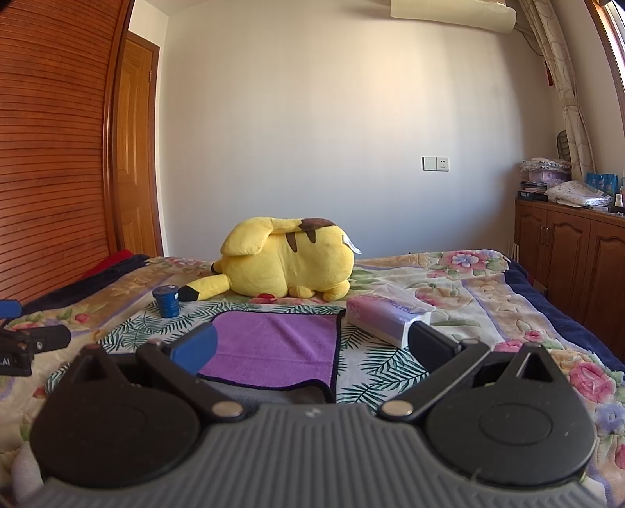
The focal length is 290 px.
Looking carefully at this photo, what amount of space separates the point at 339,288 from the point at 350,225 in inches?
40.80

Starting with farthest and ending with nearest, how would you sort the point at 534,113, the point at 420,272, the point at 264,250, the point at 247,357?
the point at 534,113, the point at 420,272, the point at 264,250, the point at 247,357

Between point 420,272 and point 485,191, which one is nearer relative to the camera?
point 420,272

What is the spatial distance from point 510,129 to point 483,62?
1.624ft

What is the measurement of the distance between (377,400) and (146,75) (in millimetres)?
2366

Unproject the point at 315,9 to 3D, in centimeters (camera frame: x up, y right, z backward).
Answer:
(167.2, 0.8, -143.8)

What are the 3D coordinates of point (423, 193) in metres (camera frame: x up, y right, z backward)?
(0.385, 0.673, -1.659)

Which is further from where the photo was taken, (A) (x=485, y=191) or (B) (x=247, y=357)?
(A) (x=485, y=191)

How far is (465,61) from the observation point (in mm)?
1383

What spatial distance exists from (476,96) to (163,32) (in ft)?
7.952

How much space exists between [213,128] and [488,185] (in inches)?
72.71

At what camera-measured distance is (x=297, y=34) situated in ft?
4.945

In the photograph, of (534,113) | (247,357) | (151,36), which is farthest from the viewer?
(151,36)

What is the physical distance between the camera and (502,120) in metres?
1.439

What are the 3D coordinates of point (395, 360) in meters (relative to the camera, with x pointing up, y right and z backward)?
(-0.175, 0.136, -0.450)

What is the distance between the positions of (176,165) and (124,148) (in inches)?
16.87

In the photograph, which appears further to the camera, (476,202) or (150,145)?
(150,145)

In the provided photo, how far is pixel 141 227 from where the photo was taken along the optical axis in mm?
1744

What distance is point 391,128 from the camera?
5.238 ft

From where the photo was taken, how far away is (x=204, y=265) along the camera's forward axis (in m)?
1.093

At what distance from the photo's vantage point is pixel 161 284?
2.794 ft

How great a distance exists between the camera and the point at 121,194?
1513mm

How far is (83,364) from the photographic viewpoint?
0.064 m
